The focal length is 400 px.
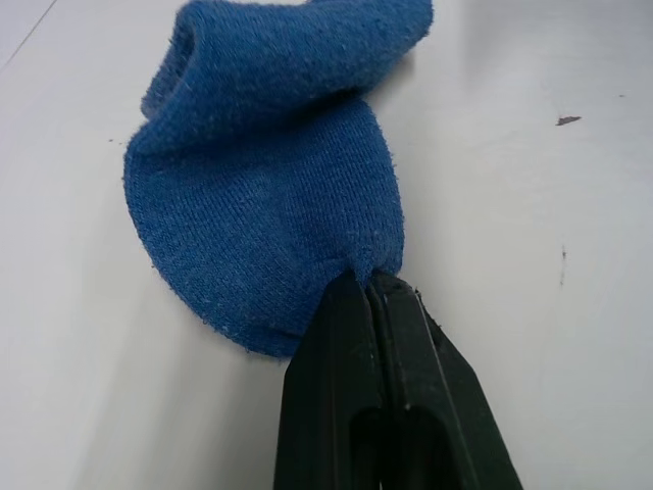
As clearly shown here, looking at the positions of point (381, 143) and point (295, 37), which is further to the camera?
point (381, 143)

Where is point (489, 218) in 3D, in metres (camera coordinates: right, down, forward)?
(0.046, -0.007, 0.114)

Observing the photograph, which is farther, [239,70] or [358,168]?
[358,168]

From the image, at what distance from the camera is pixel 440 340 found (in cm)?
7.0

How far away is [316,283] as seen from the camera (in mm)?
92

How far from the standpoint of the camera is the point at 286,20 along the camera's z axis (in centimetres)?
8.8

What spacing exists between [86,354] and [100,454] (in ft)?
0.10

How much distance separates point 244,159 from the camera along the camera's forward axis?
0.10 meters

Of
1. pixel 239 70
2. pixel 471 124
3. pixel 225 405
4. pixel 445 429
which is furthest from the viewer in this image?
pixel 471 124

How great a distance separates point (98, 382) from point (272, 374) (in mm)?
52

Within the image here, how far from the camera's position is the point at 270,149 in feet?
0.35

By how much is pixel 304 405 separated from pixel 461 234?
0.07m

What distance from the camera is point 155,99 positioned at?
96mm

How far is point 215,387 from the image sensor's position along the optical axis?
0.347 ft

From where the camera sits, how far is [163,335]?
0.381 feet

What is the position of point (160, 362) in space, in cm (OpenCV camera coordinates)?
(-4.7, 3.3, 11.2)

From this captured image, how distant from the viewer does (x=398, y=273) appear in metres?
0.11

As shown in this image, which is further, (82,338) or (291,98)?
(82,338)

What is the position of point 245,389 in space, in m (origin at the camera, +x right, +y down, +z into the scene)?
(-0.021, 0.038, 0.104)

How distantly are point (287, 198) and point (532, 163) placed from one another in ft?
0.25

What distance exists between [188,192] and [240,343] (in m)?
0.04

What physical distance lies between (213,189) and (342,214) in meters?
0.03

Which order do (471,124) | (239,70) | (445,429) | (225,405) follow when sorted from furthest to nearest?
(471,124) → (225,405) → (239,70) → (445,429)
